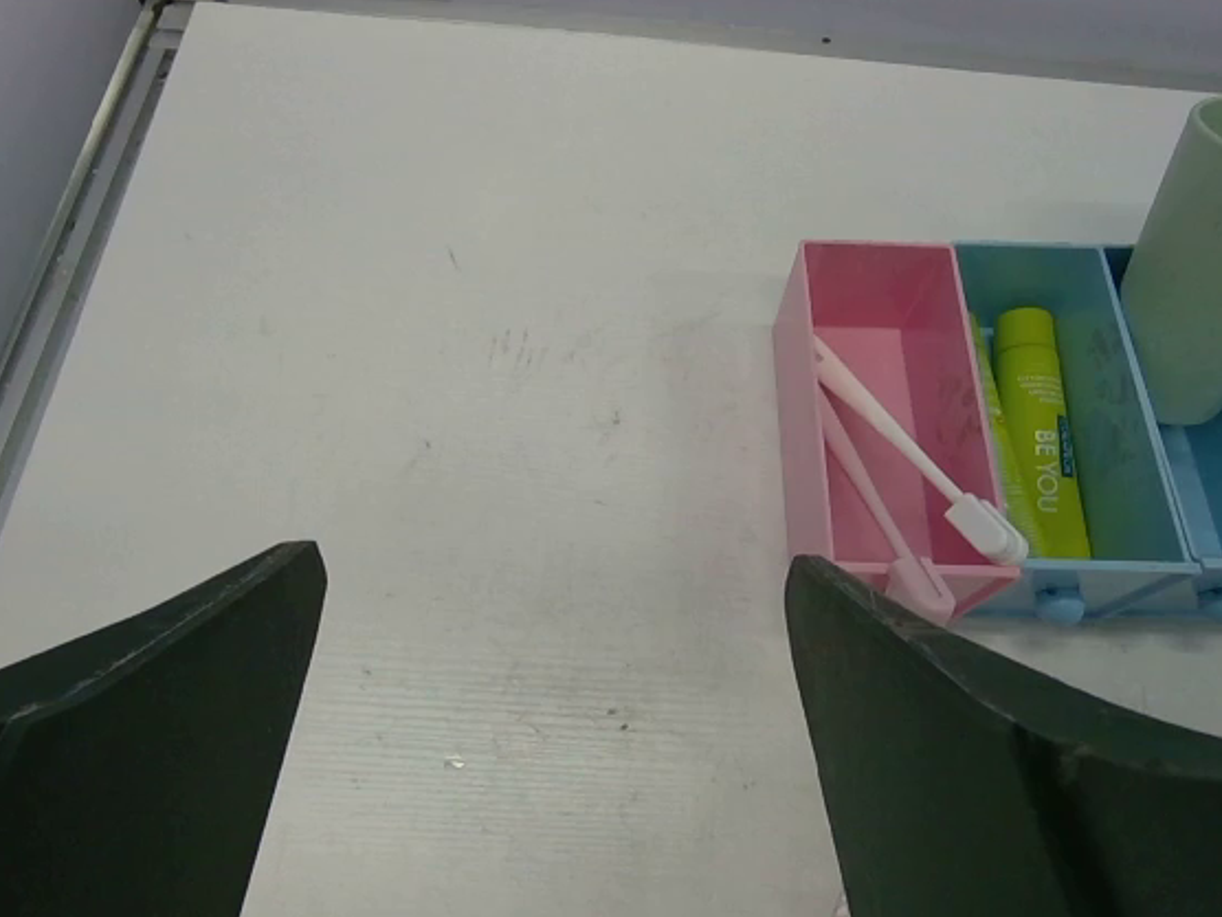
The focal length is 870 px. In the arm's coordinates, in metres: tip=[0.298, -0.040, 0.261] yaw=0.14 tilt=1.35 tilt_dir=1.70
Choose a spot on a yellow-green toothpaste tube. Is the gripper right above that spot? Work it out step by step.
Yellow-green toothpaste tube: at (1040, 427)
Where the gripper would land: (537, 769)
Offset right in the picture ≈ 0.237 m
Offset up in the picture ≈ 0.158 m
Picture right, in the arm's axes = (cos(yaw), sin(yaw)) = (cos(0.14), sin(0.14)) = (0.990, 0.140)
Picture up, in the arm's axes = (-sin(yaw), cos(yaw)) = (-0.140, 0.990)
Move = offset right × picture right + offset up × picture up = 0.237 × (0.990, 0.140) + 0.158 × (-0.140, 0.990) = (0.213, 0.190) m
Target = tip + move = (0.298, -0.040) + (0.213, 0.190) = (0.511, 0.150) m
Distance to move = √(0.213² + 0.190²) = 0.285 m
Lined up (within 0.02 m)? 0.285 ≥ 0.02, so no
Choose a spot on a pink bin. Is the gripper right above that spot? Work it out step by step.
Pink bin: at (871, 284)
Where the gripper would land: (537, 769)
Offset right in the picture ≈ 0.157 m
Offset up in the picture ≈ 0.228 m
Picture right, in the arm's axes = (cos(yaw), sin(yaw)) = (cos(0.14), sin(0.14)) = (0.990, 0.140)
Picture up, in the arm's axes = (-sin(yaw), cos(yaw)) = (-0.140, 0.990)
Move = offset right × picture right + offset up × picture up = 0.157 × (0.990, 0.140) + 0.228 × (-0.140, 0.990) = (0.124, 0.248) m
Target = tip + move = (0.298, -0.040) + (0.124, 0.248) = (0.422, 0.208) m
Distance to move = √(0.124² + 0.248²) = 0.277 m
Lined up (within 0.02 m)? 0.277 ≥ 0.02, so no
